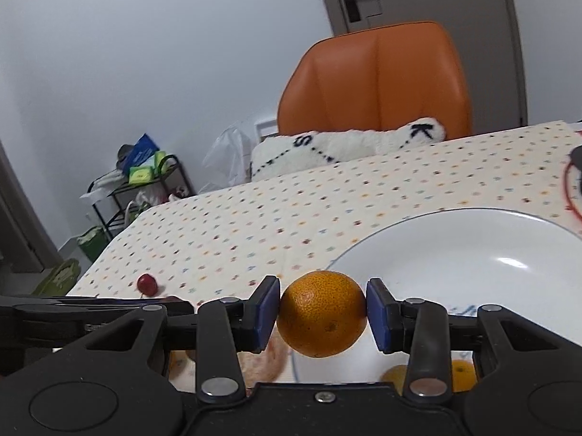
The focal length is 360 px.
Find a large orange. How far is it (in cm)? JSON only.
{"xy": [321, 318], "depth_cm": 12.2}
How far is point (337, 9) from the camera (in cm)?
145.9
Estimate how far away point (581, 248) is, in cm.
19.3
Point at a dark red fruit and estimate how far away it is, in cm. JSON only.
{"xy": [146, 283], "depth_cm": 34.2}
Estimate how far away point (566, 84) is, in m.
1.108
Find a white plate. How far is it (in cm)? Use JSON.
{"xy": [464, 259], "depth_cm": 25.6}
